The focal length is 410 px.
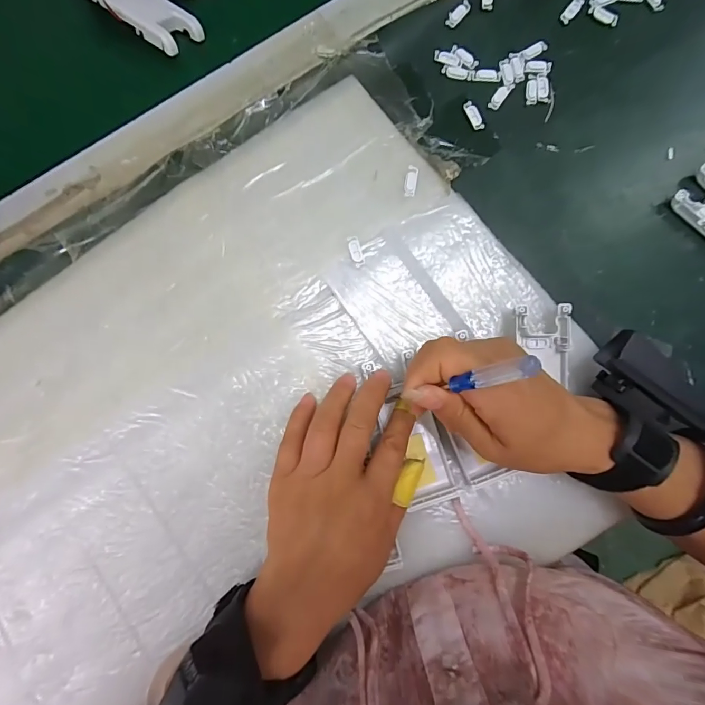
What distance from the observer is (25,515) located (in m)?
0.29

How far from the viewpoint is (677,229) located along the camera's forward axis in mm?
319

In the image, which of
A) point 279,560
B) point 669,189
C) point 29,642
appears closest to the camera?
point 279,560

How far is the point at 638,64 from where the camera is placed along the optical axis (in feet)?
1.08

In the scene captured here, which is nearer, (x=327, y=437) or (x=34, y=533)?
(x=327, y=437)

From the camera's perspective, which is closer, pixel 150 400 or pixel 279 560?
pixel 279 560

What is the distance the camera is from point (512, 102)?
0.32 metres

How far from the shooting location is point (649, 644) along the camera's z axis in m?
0.20

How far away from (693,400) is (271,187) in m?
0.35

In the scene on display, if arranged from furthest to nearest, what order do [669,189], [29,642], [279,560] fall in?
[669,189]
[29,642]
[279,560]

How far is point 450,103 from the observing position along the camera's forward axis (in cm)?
32.3

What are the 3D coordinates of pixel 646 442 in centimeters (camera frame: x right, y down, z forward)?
(16.9, 5.2, 23.5)

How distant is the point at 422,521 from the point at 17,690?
0.988ft

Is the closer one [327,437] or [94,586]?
[327,437]

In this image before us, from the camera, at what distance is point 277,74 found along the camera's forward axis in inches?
12.57

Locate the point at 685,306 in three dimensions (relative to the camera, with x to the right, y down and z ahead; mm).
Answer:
(252, -35, 312)

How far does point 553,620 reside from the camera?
22.1 cm

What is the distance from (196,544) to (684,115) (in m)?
0.50

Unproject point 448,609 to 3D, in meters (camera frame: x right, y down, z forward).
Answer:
(0.058, 0.156, 0.250)

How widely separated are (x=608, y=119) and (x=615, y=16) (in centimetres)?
8.2

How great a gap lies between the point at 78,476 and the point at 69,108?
0.83 m

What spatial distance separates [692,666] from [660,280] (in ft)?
0.81

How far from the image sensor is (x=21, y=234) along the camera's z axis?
0.31 m
